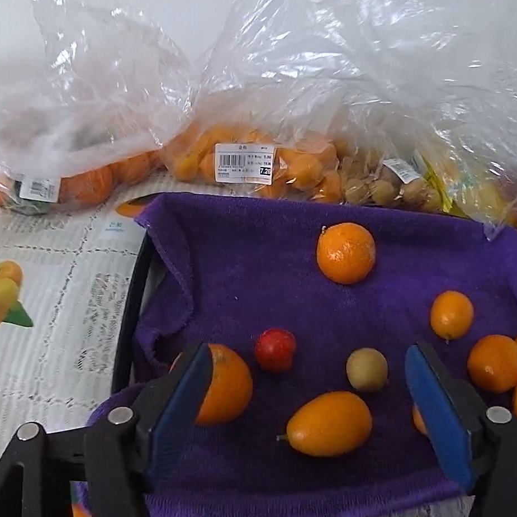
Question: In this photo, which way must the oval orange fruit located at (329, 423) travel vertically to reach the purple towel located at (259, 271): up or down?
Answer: Up

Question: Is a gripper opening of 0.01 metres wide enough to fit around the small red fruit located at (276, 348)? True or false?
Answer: False

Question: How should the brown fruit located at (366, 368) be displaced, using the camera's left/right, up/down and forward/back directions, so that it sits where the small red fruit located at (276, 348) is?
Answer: 0.050 metres to the left, then 0.013 metres up, then 0.002 metres back

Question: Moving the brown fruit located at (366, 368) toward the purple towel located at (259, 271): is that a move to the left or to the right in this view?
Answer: Left

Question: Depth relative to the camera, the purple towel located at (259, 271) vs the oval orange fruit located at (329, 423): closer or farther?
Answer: Farther

